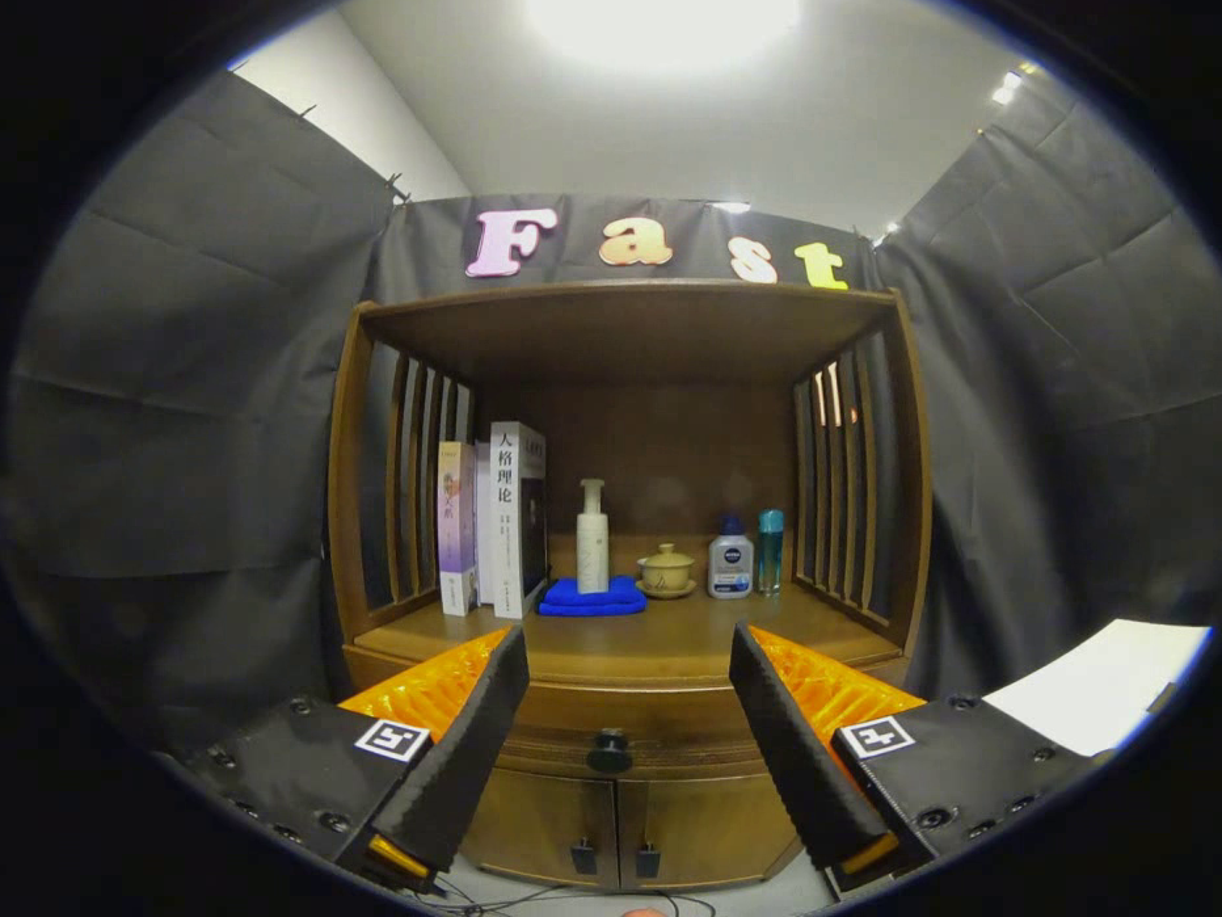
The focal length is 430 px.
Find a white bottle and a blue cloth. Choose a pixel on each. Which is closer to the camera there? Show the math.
White bottle: pixel (593, 521), depth ≈ 56.7 cm
Blue cloth: pixel (622, 600), depth ≈ 51.0 cm
Depths: 51.0 < 56.7
Closer to the camera: blue cloth
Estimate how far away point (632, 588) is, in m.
0.552
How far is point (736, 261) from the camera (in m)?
1.258
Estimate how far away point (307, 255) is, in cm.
75.2
